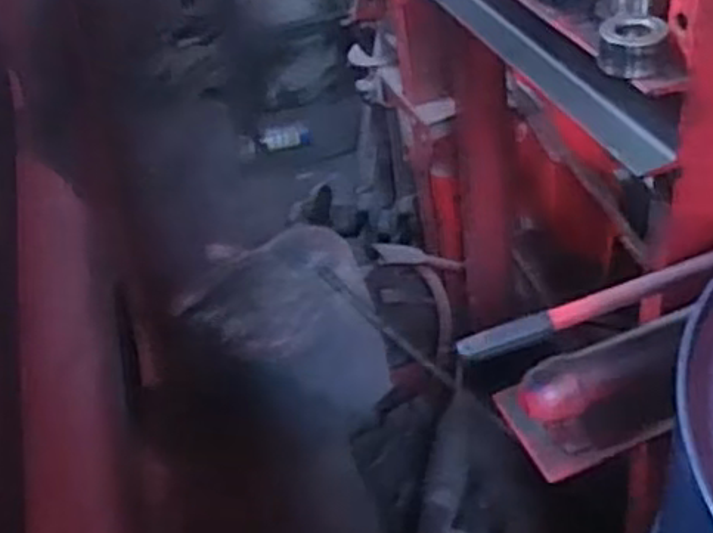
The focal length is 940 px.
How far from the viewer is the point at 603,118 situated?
983mm

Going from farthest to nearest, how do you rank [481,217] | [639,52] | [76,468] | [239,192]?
[239,192] → [481,217] → [639,52] → [76,468]

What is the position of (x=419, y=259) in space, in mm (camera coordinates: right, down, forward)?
(120, -14, 1768)

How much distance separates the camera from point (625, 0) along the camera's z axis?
92.1 centimetres

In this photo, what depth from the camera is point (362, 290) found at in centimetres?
183.7

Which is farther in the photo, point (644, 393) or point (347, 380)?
point (347, 380)

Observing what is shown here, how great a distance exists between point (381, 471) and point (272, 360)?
0.957 ft

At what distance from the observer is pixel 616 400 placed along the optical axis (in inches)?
37.68

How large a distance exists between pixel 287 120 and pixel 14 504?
7.231 feet

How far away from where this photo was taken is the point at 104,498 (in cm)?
62.8

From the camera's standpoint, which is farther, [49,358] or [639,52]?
[639,52]

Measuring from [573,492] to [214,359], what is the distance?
0.707m

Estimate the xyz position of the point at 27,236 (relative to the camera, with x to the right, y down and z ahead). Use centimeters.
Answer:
(-25.0, -2.3, 72.1)

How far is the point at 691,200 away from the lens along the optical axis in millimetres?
958

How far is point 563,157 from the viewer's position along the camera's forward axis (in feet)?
5.740

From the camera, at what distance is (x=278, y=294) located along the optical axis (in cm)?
182.9

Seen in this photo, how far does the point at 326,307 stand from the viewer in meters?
1.805

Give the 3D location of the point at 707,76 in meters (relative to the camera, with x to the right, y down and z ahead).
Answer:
(0.327, -0.177, 0.862)

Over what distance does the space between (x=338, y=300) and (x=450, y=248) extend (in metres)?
0.239

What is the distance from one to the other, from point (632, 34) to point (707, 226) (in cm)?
22.8

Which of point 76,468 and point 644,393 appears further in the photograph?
point 644,393

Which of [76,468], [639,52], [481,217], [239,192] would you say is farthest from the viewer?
[239,192]

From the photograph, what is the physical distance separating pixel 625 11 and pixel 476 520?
92.1 cm
